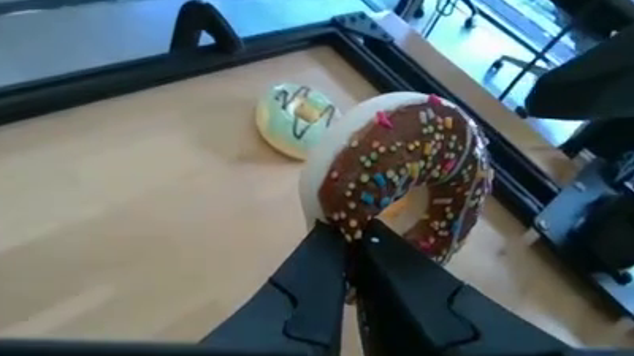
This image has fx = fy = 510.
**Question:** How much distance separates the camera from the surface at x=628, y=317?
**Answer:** Approximately 49.7 centimetres.

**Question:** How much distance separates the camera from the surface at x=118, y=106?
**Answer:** Approximately 42.1 centimetres.

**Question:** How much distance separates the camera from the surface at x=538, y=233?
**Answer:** Approximately 49.7 centimetres.

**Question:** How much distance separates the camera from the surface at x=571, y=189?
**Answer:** Approximately 56.1 centimetres.

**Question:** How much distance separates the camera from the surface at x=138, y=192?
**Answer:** Approximately 37.4 centimetres.

